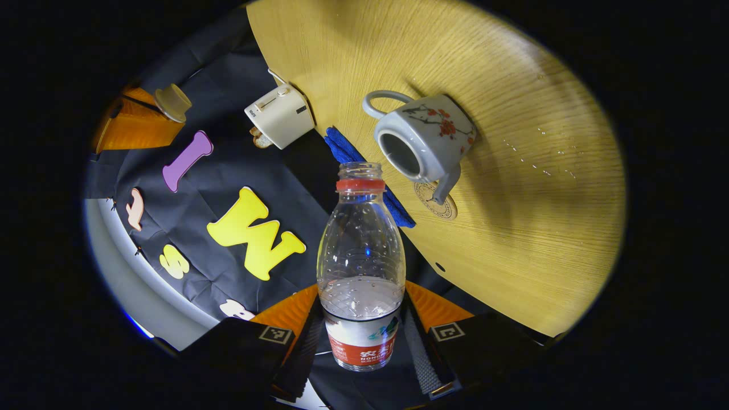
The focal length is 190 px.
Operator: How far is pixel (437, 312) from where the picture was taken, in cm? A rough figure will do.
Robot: 8 cm
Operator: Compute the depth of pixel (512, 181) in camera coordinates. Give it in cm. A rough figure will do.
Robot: 12 cm
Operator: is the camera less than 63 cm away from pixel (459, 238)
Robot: yes
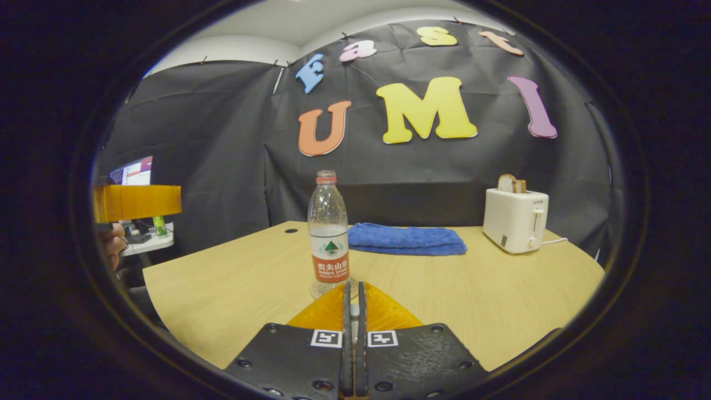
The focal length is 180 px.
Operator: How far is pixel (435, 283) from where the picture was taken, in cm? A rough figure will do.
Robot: 28 cm
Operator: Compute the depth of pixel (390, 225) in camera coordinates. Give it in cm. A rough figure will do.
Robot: 68 cm
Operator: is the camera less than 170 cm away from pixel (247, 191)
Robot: yes
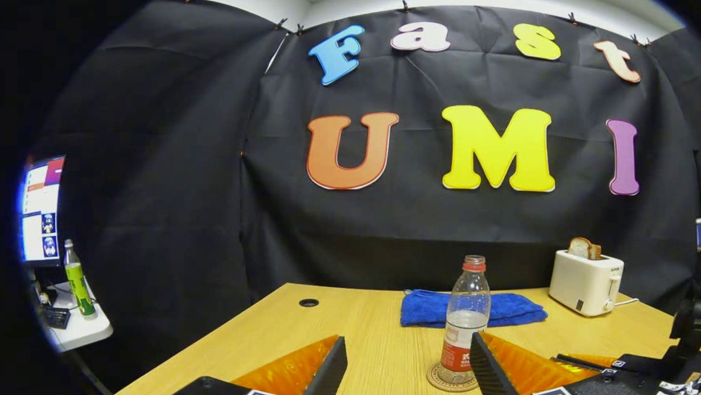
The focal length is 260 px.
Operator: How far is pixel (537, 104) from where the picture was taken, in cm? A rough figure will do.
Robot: 57 cm
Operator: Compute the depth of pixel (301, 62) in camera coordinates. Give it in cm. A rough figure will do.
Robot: 89 cm
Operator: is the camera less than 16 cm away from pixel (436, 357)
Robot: no
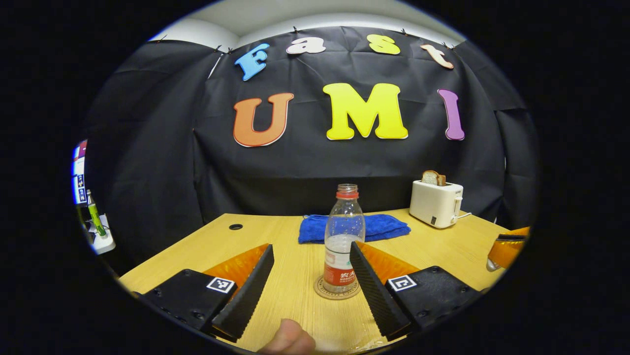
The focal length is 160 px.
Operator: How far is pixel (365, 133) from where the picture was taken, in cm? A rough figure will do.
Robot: 53 cm
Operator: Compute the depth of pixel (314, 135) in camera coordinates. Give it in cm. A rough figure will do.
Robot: 56 cm
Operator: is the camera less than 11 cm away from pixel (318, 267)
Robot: no
